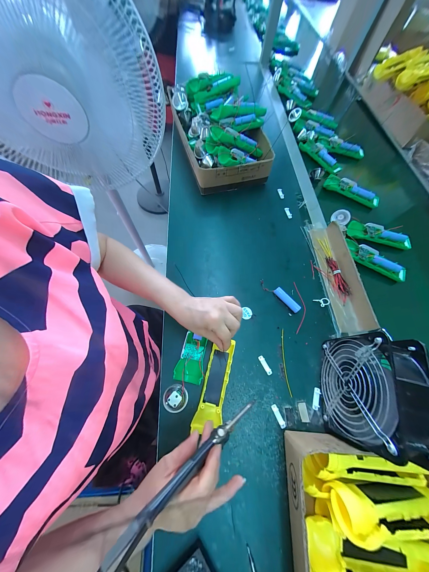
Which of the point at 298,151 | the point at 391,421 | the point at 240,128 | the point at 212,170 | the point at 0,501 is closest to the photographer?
the point at 0,501

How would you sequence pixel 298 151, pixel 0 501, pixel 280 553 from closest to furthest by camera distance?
1. pixel 0 501
2. pixel 280 553
3. pixel 298 151

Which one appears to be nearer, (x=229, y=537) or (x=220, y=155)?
(x=229, y=537)

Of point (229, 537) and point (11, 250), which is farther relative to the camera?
point (229, 537)

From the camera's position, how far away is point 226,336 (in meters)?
0.29

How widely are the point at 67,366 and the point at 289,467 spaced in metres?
0.34

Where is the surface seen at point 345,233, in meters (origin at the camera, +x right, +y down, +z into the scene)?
(0.359, -0.145, 0.495)

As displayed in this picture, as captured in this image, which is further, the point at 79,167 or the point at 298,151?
the point at 298,151

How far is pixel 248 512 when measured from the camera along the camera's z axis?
0.28m

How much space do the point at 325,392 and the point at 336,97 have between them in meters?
1.62

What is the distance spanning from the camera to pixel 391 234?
1.624 ft

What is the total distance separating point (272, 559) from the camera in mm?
264

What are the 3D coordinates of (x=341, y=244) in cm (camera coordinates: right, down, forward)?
(32.5, -10.7, 46.2)

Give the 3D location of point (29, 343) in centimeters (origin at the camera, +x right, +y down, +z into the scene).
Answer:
(-15.3, 4.8, 14.9)

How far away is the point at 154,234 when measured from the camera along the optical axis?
1617 millimetres

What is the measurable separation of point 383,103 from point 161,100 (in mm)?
1026

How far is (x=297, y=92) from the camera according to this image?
83.2cm

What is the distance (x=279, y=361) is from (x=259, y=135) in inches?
24.99

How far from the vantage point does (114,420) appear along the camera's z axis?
22.7 centimetres

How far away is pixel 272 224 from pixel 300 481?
508 mm

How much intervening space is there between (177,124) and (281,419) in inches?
32.95

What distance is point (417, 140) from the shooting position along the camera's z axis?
2.207ft

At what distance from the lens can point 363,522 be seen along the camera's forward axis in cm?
22.0
